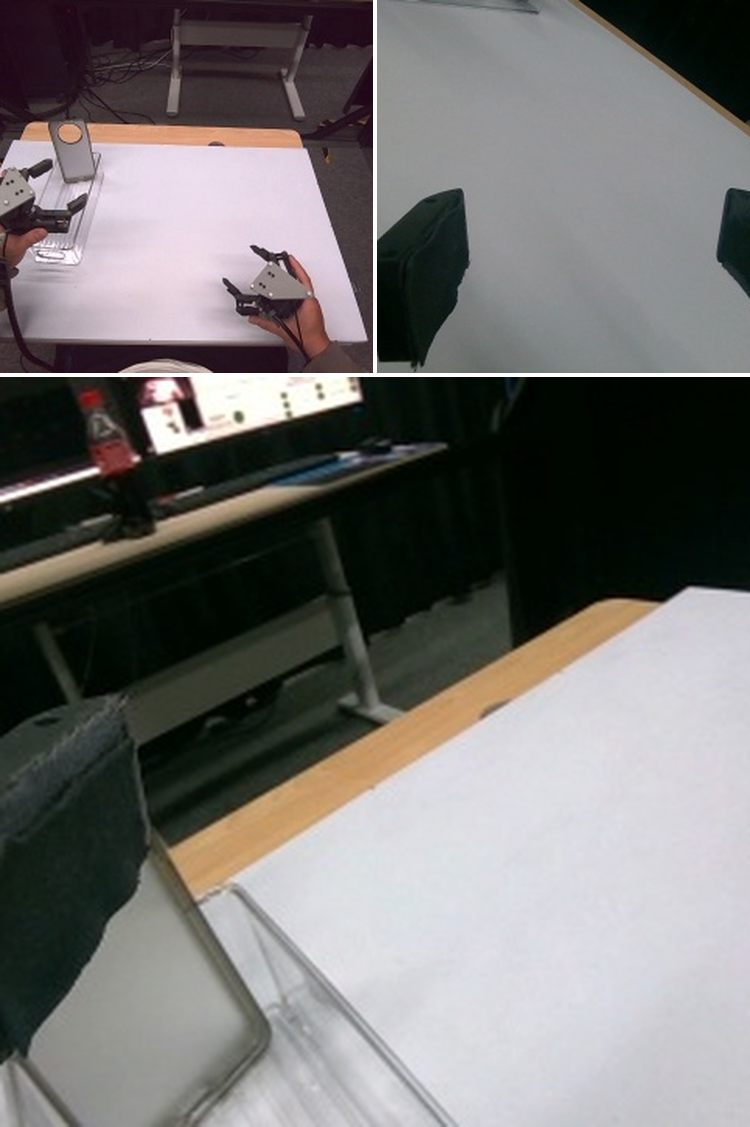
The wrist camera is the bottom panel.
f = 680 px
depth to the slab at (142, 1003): 27 cm
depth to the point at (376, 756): 54 cm
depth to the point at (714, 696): 46 cm
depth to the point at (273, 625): 187 cm
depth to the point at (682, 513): 129 cm
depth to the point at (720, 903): 31 cm
